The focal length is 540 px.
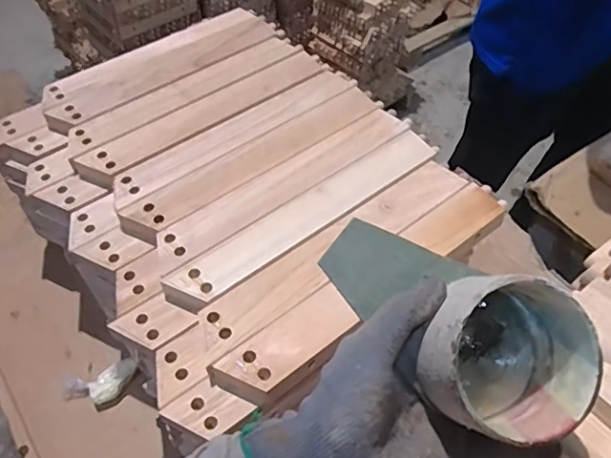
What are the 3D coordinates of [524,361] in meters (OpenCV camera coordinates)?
(0.127, 0.077, 0.311)

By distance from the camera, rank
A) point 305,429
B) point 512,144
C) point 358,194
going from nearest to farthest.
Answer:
point 305,429, point 358,194, point 512,144

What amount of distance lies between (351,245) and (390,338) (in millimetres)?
56

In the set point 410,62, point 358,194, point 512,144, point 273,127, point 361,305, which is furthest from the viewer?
point 410,62

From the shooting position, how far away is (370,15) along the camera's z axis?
5.313 feet

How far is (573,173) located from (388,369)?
0.615 meters

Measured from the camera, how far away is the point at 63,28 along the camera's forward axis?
1.695 m

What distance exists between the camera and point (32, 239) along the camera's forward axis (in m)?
0.715

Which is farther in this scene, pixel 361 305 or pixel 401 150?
pixel 401 150

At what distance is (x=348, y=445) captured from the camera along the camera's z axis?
26.1cm

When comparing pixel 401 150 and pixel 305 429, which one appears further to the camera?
pixel 401 150

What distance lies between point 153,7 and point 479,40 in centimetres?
88.3

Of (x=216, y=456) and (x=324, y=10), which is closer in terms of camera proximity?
(x=216, y=456)

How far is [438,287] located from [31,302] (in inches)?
21.81

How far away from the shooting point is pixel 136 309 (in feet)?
1.467

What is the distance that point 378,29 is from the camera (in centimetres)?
164.7

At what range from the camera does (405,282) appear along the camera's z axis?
299 millimetres

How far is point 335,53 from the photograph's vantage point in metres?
1.743

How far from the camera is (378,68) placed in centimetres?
177.7

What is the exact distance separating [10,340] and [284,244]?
1.265 ft

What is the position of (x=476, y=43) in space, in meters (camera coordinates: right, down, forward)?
(0.317, -0.343, 0.993)

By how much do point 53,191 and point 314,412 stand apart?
1.272ft

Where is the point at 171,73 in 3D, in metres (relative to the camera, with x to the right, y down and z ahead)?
(-0.153, -0.177, 0.613)
